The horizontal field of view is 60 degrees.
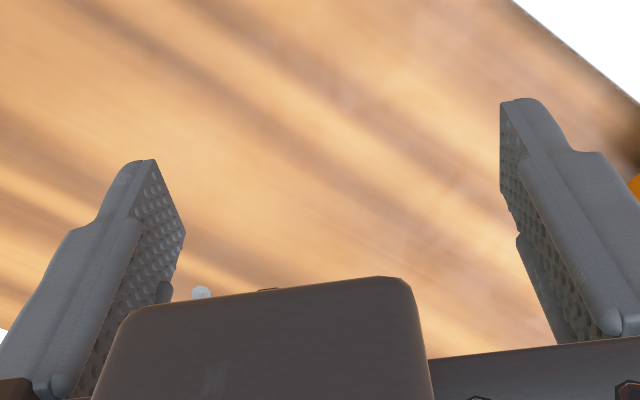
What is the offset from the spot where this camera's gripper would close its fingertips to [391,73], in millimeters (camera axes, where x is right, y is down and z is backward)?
(26, -44, -67)

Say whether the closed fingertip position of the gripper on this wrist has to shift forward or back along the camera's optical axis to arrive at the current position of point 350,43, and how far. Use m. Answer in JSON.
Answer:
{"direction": "forward", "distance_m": 0.060}

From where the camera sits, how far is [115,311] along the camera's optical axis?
12.0 cm

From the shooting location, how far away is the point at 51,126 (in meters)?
0.240

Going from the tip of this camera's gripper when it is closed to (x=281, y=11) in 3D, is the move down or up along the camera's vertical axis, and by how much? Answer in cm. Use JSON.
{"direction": "up", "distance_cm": 6.4}

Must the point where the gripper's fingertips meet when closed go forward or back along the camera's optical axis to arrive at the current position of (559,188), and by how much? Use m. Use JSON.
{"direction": "back", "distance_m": 0.047}

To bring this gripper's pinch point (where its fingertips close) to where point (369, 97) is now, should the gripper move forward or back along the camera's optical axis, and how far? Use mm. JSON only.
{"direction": "forward", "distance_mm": 73}

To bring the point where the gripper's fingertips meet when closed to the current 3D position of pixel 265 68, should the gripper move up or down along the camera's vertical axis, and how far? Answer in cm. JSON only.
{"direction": "up", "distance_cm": 4.5}

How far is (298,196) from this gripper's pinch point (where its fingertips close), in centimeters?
10.4

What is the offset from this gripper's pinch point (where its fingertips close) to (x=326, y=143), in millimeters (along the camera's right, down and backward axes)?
(0, -17, -87)

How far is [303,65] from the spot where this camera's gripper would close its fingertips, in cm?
8.1

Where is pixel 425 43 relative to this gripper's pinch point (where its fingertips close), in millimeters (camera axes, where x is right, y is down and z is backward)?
(39, -54, -60)

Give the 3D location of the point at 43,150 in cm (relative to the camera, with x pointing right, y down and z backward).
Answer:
(-12.4, -2.2, -24.7)

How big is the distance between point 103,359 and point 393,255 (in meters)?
0.188

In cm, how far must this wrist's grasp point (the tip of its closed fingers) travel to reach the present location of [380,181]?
10.2

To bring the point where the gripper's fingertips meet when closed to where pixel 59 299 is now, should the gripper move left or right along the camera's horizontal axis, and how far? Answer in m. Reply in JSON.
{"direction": "left", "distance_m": 0.055}

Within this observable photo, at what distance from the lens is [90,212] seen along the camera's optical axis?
268 millimetres

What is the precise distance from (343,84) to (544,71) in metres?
0.082

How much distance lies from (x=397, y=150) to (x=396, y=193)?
0.93 inches

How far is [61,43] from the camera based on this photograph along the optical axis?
0.218m
